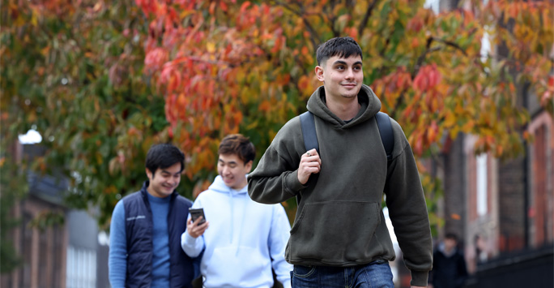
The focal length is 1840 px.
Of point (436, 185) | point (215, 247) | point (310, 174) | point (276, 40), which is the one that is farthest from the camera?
point (436, 185)

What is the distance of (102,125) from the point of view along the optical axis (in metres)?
22.7

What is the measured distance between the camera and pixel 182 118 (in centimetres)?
1843

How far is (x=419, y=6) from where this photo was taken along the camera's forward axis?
18.9 metres

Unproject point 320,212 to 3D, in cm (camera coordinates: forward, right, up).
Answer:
(840, 20, -31)

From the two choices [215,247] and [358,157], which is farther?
[215,247]

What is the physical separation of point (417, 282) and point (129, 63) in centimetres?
1311

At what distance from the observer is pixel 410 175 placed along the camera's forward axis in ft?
28.9

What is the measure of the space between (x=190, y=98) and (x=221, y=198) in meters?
5.60

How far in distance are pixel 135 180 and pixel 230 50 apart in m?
5.49

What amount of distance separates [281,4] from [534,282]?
28.8 ft

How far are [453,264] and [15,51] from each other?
8422 millimetres

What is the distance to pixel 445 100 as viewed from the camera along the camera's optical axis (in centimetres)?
1818

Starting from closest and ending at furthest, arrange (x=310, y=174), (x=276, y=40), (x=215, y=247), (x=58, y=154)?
(x=310, y=174) < (x=215, y=247) < (x=276, y=40) < (x=58, y=154)

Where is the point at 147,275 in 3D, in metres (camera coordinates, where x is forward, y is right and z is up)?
(12.09, -0.85, -0.86)

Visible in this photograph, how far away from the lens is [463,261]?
29.5 m

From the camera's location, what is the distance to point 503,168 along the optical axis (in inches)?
1803

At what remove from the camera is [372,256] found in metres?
8.44

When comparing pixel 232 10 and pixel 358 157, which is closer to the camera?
pixel 358 157

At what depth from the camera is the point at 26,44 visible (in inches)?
1002

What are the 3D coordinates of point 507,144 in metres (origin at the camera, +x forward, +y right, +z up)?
(19.40, 2.43, 0.00)

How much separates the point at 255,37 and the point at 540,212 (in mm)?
21515

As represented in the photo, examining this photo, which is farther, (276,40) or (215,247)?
(276,40)
